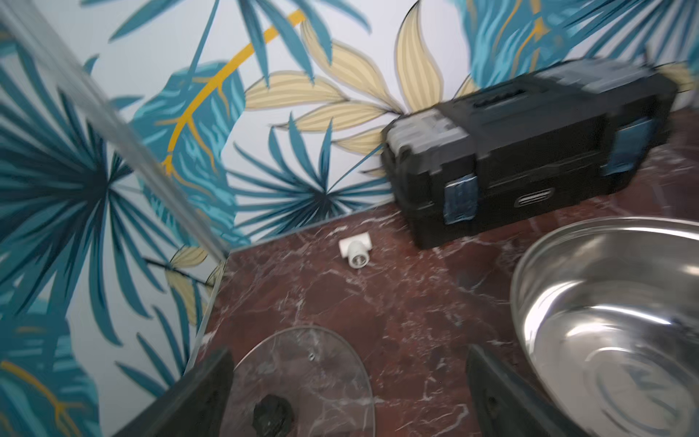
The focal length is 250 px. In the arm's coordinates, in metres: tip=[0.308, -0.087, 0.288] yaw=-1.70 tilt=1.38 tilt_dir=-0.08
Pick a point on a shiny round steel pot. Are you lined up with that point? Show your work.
Shiny round steel pot: at (605, 292)
Going straight down, the gripper lands: below the picture
Gap right in the picture ≈ 0.277 m
Gap up in the picture ≈ 0.144 m
Picture right, in the arm's axes = (cos(yaw), sin(yaw)) = (cos(-1.70), sin(-1.70)) = (-0.129, -0.992)
Picture up, in the arm's axes = (-sin(yaw), cos(yaw)) = (0.992, -0.129)
Move = gap right × picture right + gap up × picture up = 0.277 × (-0.129, -0.992) + 0.144 × (0.992, -0.129) = (0.107, -0.293) m
Target = tip + move = (0.308, -0.087) + (0.107, -0.293) = (0.415, -0.380) m
Distance to move = √(0.107² + (-0.293)²) = 0.312 m
Lined up (within 0.02 m)? 0.312 ≥ 0.02, so no
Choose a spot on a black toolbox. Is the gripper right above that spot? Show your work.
Black toolbox: at (530, 146)
Going straight down, the gripper lands: below the picture
Gap right in the picture ≈ 0.245 m
Gap up in the picture ≈ 0.294 m
Picture right, in the arm's axes = (cos(yaw), sin(yaw)) = (cos(-1.70), sin(-1.70)) = (-0.129, -0.992)
Picture up, in the arm's axes = (-sin(yaw), cos(yaw)) = (0.992, -0.129)
Move = gap right × picture right + gap up × picture up = 0.245 × (-0.129, -0.992) + 0.294 × (0.992, -0.129) = (0.260, -0.281) m
Target = tip + move = (0.308, -0.087) + (0.260, -0.281) = (0.568, -0.368) m
Distance to move = √(0.260² + (-0.281)²) = 0.383 m
Lined up (within 0.02 m)? 0.383 ≥ 0.02, so no
